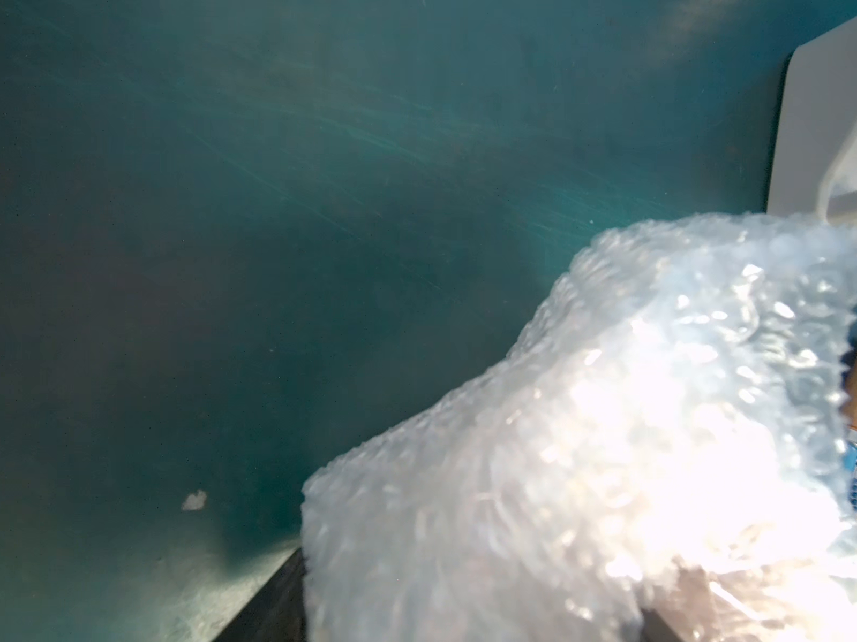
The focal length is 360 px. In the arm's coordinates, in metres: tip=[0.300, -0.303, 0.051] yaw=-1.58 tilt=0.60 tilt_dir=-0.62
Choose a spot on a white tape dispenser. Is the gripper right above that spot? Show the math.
White tape dispenser: pixel (848, 121)
Where the gripper would land: (409, 482)
Offset right in the picture ≈ 0.211 m
Offset up in the picture ≈ 0.147 m
Picture right, in the arm's axes = (cos(yaw), sin(yaw)) = (cos(-1.58), sin(-1.58)) = (-0.009, -1.000)
Picture up, in the arm's axes = (-sin(yaw), cos(yaw)) = (1.000, -0.009)
Move = offset right * picture right + offset up * picture up = 0.211 * (-0.009, -1.000) + 0.147 * (1.000, -0.009) = (0.145, -0.212) m
Goal = tip + move = (0.300, -0.303) + (0.145, -0.212) = (0.445, -0.515) m
Distance to move = sqrt(0.145^2 + (-0.212)^2) = 0.257 m
Lined up (within 0.02 m)? 0.257 >= 0.02, so no
